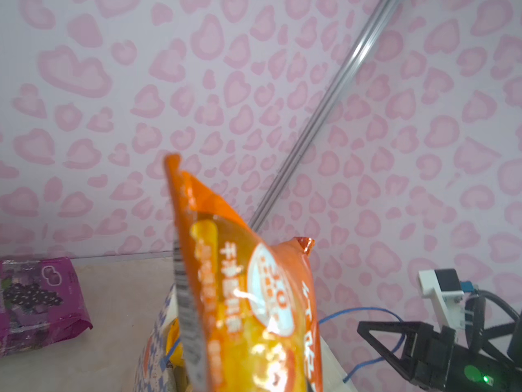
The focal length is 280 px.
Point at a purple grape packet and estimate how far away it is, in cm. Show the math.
Pixel: (23, 311)
Endpoints: (4, 260), (25, 350)
Size in pixels = √((25 − 4)² + (350 − 260)²) = 92 px
Physical size ≈ 14.6 cm
Depth = focal length × physical size ÷ size in pixels = 280 × 14.6 ÷ 92 = 44.4 cm
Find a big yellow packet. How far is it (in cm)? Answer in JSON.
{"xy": [241, 308], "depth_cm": 6.5}
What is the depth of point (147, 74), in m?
0.504
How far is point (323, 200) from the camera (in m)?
0.836
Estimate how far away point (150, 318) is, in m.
0.604
